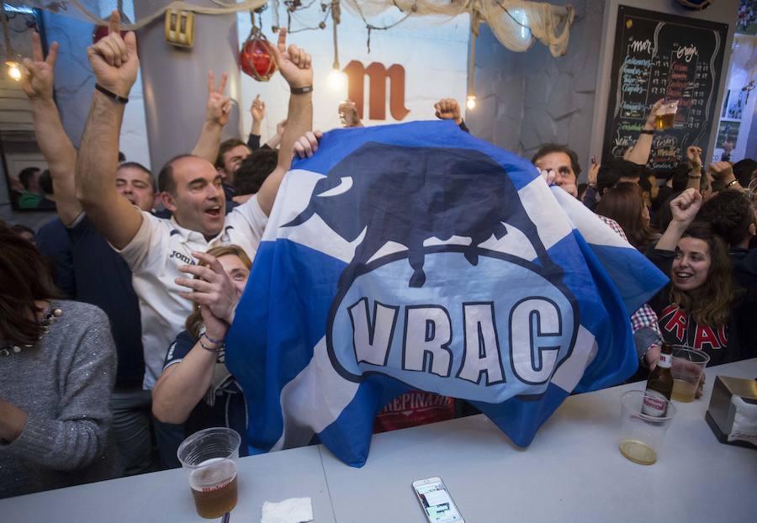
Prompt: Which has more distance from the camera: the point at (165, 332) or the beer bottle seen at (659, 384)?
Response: point at (165, 332)

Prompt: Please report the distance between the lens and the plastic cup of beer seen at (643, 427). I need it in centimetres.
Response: 100

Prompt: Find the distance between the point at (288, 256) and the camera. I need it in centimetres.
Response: 99

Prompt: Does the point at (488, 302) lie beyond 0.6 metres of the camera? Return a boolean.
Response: true

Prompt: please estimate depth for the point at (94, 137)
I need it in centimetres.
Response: 129

